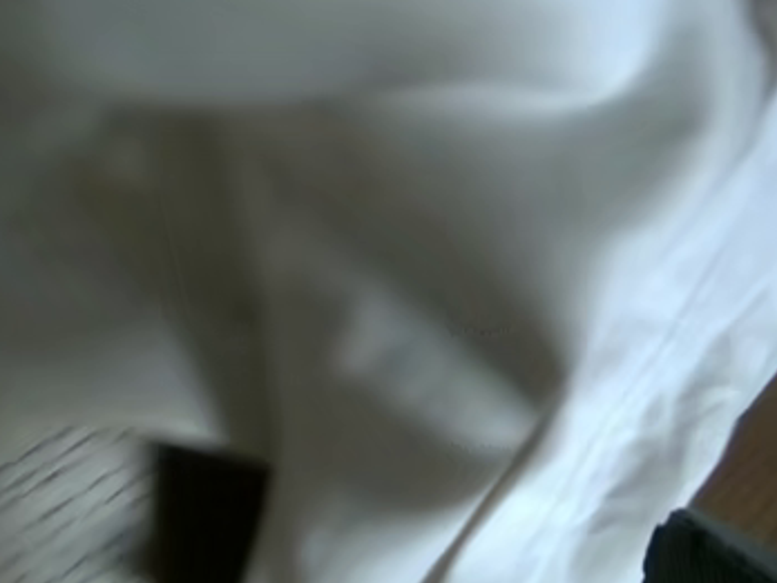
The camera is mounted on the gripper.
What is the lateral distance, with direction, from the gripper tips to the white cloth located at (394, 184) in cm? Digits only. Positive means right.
1.7

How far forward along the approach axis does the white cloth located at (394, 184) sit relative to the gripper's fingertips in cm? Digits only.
5.9

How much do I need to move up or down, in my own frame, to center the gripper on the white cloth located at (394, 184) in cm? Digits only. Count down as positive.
-3.1

